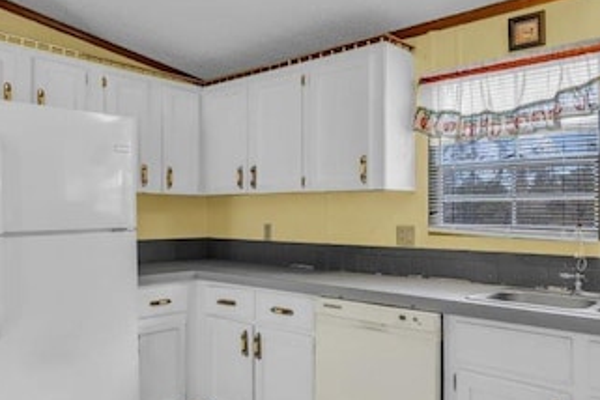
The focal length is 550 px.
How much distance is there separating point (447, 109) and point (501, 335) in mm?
1312

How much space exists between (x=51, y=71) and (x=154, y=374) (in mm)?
1836

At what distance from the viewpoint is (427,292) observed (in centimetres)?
253

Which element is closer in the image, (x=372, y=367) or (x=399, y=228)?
(x=372, y=367)

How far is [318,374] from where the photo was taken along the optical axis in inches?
107

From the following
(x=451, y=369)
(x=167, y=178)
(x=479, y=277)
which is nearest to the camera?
(x=451, y=369)

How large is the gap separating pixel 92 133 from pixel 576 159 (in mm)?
2291

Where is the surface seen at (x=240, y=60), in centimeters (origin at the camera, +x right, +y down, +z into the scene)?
(-42, -93, 369)

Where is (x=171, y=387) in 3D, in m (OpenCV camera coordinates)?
(-0.79, 1.14, 3.25)

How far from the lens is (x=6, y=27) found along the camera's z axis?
122 inches

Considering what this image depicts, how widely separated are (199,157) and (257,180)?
0.55 metres

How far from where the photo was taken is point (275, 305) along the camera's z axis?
2.98 meters

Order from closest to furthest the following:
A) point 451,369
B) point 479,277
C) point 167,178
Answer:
point 451,369 < point 479,277 < point 167,178

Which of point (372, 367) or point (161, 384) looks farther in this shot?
point (161, 384)

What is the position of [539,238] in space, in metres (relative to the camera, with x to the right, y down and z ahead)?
(1.14, 0.19, 2.78)

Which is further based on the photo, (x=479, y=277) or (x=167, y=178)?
(x=167, y=178)

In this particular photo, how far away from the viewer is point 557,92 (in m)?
2.70

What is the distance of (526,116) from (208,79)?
218 centimetres

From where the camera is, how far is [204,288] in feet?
10.9

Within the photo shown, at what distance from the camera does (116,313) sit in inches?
104

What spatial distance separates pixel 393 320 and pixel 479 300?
14.6 inches

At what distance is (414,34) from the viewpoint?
3.17m

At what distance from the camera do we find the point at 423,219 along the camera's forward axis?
315 cm
